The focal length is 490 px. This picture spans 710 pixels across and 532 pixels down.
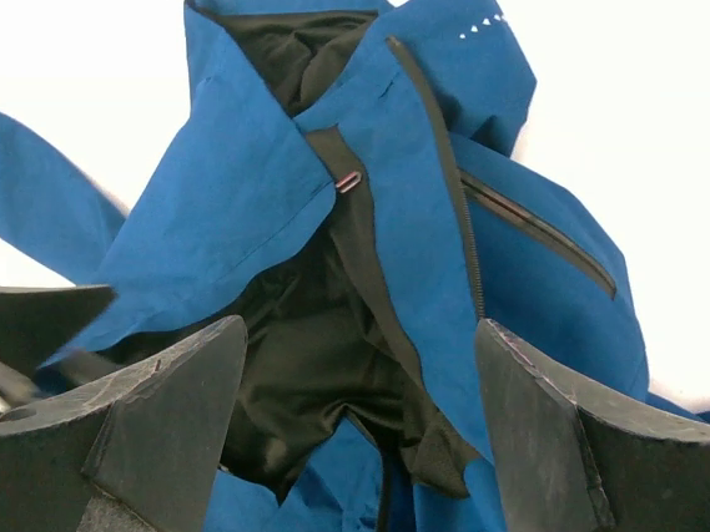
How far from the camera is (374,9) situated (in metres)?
0.38

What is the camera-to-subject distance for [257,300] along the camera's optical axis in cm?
41.5

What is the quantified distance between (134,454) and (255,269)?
27.6 cm

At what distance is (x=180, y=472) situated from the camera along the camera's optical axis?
104mm

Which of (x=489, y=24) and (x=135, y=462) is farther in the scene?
(x=489, y=24)

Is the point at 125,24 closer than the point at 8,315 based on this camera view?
No

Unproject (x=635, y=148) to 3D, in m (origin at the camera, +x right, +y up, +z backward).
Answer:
(0.185, 0.077, -0.314)

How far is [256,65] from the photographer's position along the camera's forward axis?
428 millimetres

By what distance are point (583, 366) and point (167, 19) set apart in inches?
19.47

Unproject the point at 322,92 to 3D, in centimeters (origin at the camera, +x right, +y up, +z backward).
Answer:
(-2.6, 13.7, -39.0)

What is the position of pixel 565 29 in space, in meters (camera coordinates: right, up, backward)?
(0.145, 0.164, -0.331)

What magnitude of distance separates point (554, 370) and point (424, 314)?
0.16 meters

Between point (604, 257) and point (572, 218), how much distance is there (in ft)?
0.09

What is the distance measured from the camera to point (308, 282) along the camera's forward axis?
1.318 feet

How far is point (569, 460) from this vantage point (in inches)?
2.97

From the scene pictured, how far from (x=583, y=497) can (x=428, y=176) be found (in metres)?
0.22

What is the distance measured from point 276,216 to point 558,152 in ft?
0.67

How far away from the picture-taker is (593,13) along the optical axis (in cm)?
32.3

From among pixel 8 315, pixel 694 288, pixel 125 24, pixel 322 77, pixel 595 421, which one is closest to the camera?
pixel 595 421

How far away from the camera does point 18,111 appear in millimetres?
612

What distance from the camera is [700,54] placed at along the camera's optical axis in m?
0.30

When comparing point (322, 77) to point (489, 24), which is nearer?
point (489, 24)

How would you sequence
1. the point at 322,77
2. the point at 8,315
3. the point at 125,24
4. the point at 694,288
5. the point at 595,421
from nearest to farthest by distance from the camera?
the point at 595,421 → the point at 8,315 → the point at 694,288 → the point at 322,77 → the point at 125,24
